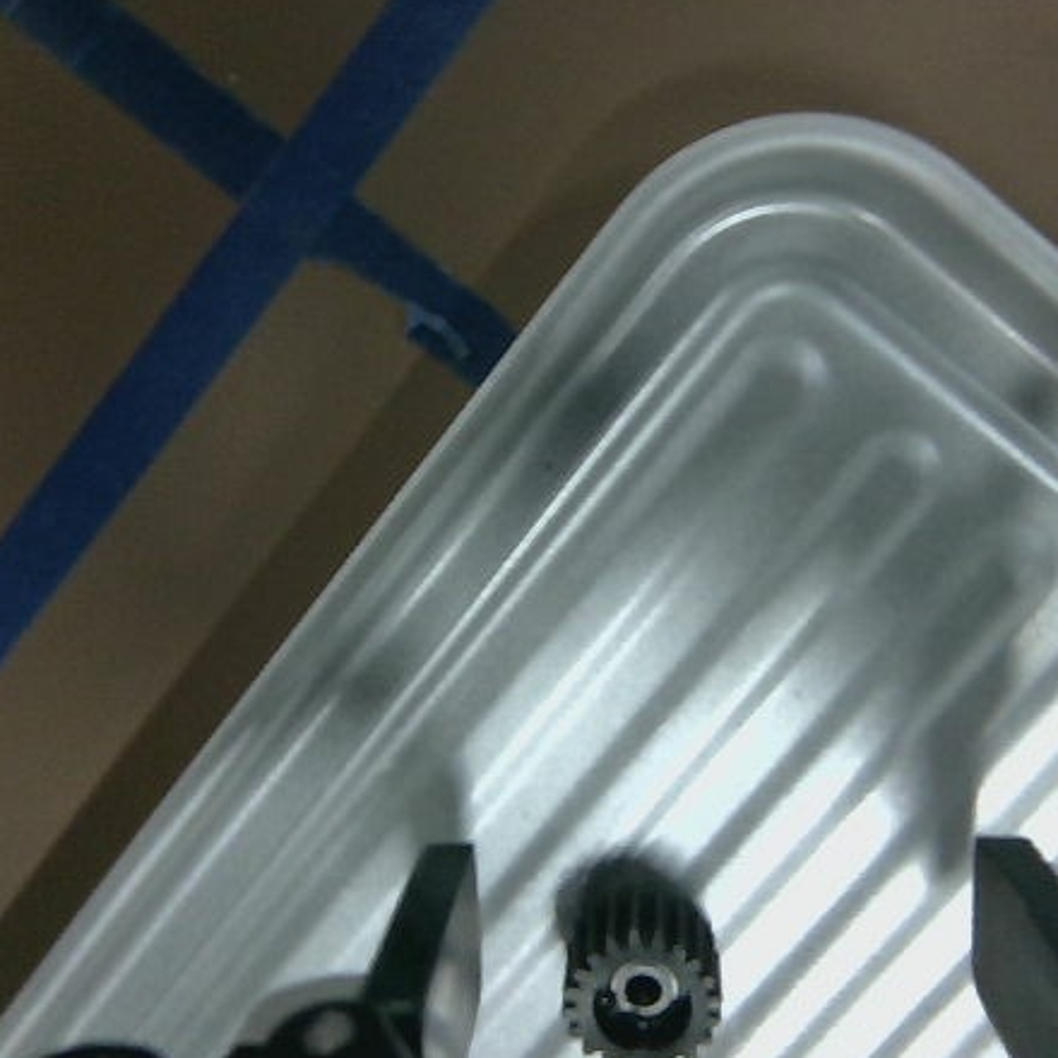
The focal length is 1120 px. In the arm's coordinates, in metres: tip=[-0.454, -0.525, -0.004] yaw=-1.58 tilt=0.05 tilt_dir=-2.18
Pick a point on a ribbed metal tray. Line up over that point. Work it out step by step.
Ribbed metal tray: at (835, 549)
Spot straight below the gripper: (722, 893)
Gap right in the picture ≈ 0.015 m
Gap up in the picture ≈ 0.051 m
Picture right, in the arm's axes = (cos(yaw), sin(yaw)) = (cos(-1.58), sin(-1.58)) = (-0.009, -1.000)
Picture up, in the arm's axes = (-sin(yaw), cos(yaw)) = (1.000, -0.009)
Move = gap right × picture right + gap up × picture up = 0.015 × (-0.009, -1.000) + 0.051 × (1.000, -0.009) = (0.051, -0.015) m
Target = tip + move = (-0.454, -0.525) + (0.051, -0.015) = (-0.403, -0.540) m
Length of the move = √(0.051² + (-0.015)²) = 0.053 m
Lined up to begin with (within 0.02 m)? 0.053 ≥ 0.02, so no
